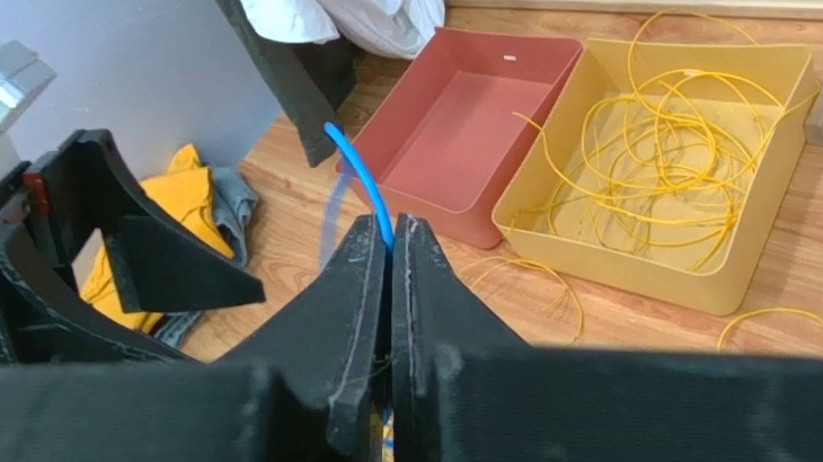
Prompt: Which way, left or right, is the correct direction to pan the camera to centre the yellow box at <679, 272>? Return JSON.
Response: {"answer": "right"}

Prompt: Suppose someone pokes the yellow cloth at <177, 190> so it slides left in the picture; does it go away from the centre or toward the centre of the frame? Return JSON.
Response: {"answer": "away from the centre"}

